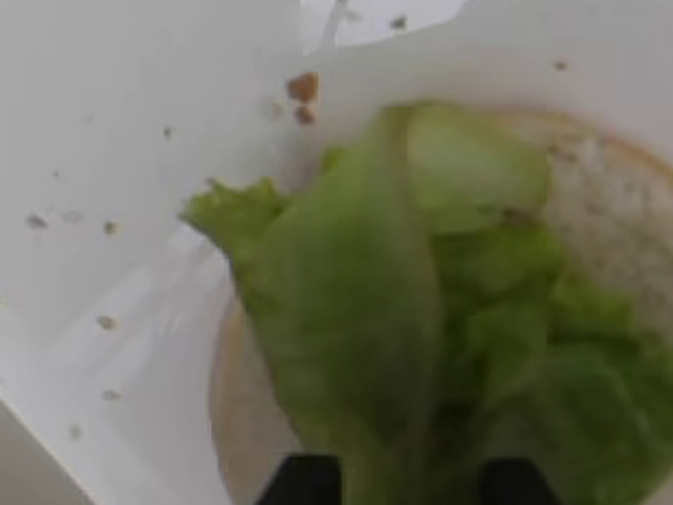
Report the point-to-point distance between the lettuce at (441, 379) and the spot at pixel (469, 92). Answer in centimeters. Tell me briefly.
Straight line: 4.4 cm.

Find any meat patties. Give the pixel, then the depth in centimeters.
I don't see the meat patties anywhere in the frame.

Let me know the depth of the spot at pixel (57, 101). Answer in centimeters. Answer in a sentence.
It's about 16.4 cm away.

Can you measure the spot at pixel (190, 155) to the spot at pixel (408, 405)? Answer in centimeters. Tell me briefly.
About 5.9 cm apart.

